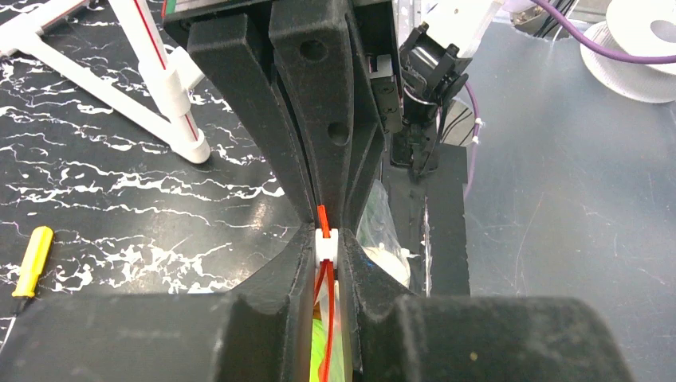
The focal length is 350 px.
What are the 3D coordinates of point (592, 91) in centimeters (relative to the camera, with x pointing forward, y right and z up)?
(60.5, 46.4, 18.3)

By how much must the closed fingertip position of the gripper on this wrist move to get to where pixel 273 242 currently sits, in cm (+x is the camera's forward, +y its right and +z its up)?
(29.2, -7.2, -4.4)

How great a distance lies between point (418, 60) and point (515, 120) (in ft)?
0.802

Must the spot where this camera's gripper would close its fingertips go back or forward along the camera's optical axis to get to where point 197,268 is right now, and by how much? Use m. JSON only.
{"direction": "forward", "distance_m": 0.269}

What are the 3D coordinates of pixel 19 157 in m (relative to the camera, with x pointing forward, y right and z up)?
(0.460, -0.423, 0.049)

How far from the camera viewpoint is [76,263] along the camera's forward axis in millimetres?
409

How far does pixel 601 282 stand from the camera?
1.488ft

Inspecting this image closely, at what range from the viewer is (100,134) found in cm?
48.6

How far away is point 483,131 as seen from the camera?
54.5cm

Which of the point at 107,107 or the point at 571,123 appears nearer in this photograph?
the point at 107,107

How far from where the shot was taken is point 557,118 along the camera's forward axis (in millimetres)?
572

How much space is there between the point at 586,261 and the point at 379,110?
464 mm

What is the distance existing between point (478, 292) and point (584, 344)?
449 millimetres

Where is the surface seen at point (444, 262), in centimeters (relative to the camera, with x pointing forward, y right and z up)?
(44.8, 14.7, -8.8)

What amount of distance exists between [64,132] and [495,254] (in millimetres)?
622

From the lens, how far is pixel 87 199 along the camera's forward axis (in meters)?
0.444

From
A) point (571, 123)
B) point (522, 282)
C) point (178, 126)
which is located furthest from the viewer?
point (571, 123)

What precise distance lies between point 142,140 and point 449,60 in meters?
0.424

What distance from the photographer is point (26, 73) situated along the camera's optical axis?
20.48 inches

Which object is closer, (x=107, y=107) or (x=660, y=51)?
(x=107, y=107)

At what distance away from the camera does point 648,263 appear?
1.548ft

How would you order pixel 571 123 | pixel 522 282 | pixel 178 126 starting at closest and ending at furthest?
pixel 178 126
pixel 522 282
pixel 571 123

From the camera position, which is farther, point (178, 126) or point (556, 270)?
point (556, 270)

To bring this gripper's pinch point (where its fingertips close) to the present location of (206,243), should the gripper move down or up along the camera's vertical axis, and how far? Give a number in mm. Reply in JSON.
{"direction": "down", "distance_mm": 45}

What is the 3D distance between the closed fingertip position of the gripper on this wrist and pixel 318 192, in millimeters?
20

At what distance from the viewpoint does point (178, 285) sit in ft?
1.341

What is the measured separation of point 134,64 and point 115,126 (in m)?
0.122
